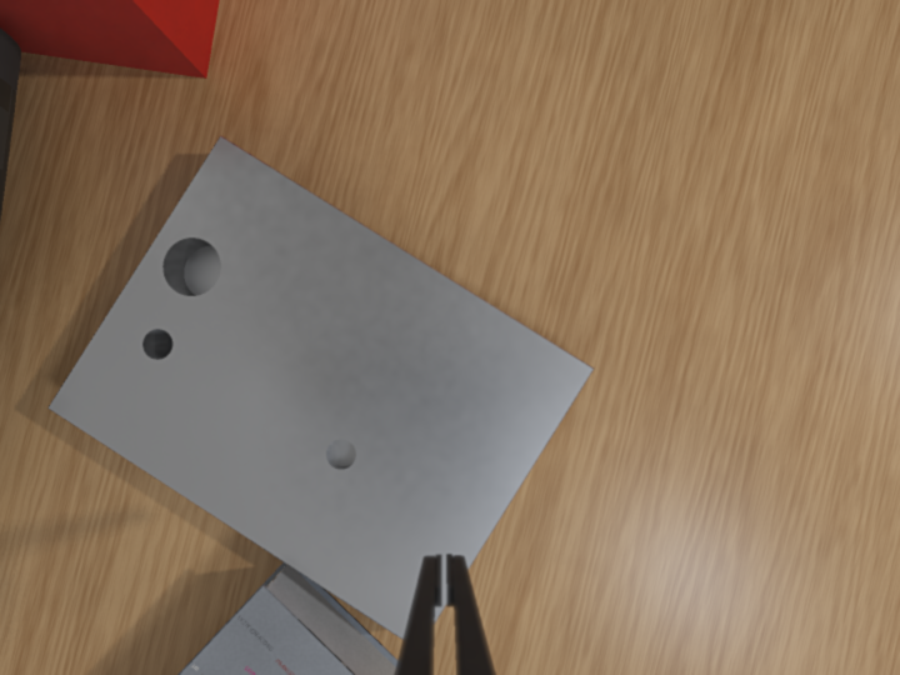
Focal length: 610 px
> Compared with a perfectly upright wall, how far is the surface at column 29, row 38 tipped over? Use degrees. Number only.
0
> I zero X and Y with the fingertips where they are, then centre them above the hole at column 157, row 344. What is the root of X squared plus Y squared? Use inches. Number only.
4
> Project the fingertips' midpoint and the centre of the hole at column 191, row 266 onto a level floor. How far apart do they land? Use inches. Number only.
4
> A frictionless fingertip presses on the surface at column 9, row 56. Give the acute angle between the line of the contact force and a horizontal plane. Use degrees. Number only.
14
